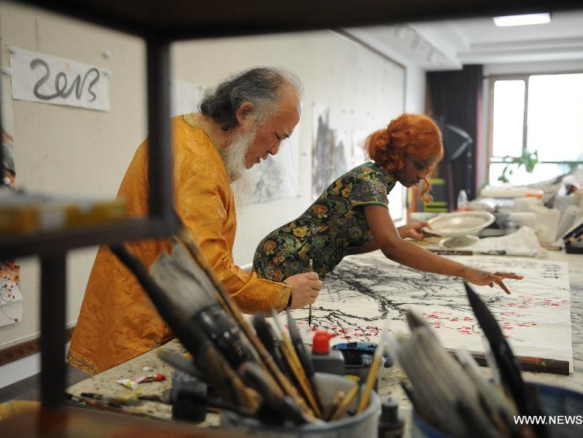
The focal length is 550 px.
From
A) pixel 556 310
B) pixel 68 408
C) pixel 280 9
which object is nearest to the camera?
pixel 280 9

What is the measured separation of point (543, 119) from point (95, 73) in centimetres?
938

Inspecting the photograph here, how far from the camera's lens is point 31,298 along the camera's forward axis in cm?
281

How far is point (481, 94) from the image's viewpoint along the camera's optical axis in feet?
34.0

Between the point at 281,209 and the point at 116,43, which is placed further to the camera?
the point at 281,209

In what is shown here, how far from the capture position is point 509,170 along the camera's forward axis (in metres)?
10.5

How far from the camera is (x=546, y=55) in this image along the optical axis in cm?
947

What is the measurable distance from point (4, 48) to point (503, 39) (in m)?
8.29

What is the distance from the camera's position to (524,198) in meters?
3.57

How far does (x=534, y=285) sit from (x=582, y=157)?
942cm

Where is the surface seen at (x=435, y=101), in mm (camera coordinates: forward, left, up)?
(10730, -2826, 2303)

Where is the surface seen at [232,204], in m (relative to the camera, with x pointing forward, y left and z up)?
(1.54, 0.17, 0.04)

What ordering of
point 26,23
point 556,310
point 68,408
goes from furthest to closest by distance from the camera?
point 26,23 > point 556,310 > point 68,408

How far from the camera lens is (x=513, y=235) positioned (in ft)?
9.46

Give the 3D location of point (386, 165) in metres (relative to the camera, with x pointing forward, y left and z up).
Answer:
(2.35, -0.41, 0.23)

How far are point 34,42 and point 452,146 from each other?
28.4 ft

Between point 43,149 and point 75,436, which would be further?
point 43,149

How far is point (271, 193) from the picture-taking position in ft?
17.1

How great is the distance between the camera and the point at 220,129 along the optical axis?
166cm

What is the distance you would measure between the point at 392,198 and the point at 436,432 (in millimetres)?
8866

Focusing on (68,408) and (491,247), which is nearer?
(68,408)

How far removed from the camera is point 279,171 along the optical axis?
527 cm

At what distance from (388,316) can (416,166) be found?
0.88 metres
